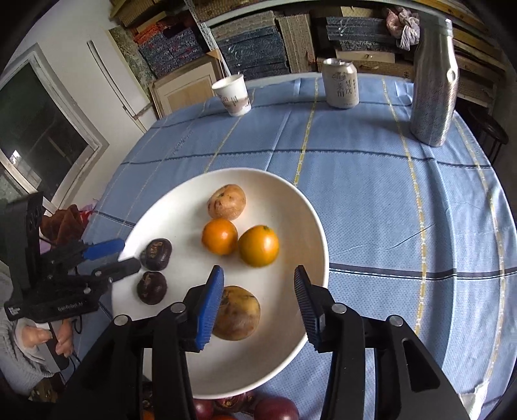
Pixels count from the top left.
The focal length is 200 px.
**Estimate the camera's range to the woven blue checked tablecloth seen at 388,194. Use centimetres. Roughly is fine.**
Around 20 centimetres.

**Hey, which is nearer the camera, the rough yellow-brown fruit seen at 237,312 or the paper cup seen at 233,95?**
That would be the rough yellow-brown fruit.

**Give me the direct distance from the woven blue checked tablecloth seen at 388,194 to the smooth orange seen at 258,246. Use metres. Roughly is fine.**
Approximately 0.16 metres.

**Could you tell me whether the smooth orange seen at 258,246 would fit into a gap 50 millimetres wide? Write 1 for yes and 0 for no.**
1

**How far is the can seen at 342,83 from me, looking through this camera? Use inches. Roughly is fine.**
10 inches or so.

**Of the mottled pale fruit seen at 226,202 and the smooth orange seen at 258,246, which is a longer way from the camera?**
The mottled pale fruit is further away.

